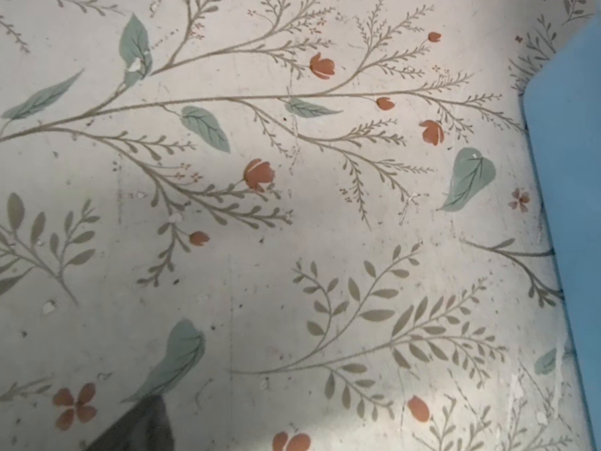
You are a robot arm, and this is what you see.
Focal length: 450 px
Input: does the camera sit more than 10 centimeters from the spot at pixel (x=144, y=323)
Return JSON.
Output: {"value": true}
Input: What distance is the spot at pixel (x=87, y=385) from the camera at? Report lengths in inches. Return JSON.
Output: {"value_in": 6.6}
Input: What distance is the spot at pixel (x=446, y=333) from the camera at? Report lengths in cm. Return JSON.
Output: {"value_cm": 17.8}
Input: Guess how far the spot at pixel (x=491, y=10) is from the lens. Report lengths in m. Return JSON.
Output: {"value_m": 0.209}
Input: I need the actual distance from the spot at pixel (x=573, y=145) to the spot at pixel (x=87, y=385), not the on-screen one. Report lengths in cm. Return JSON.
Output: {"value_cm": 18.7}
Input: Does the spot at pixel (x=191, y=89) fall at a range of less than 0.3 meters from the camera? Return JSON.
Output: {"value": true}
